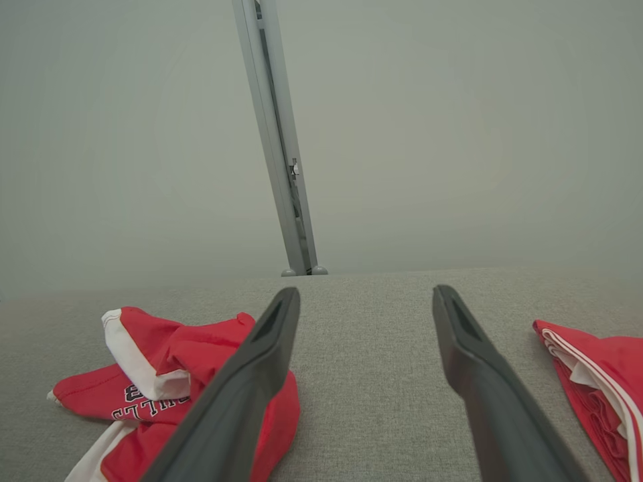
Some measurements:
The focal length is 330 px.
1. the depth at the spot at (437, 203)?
27.9 inches
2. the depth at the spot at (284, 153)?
29.6 inches
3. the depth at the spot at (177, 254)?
35.0 inches
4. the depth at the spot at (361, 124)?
26.9 inches
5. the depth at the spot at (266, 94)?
27.5 inches
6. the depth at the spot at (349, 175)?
28.8 inches
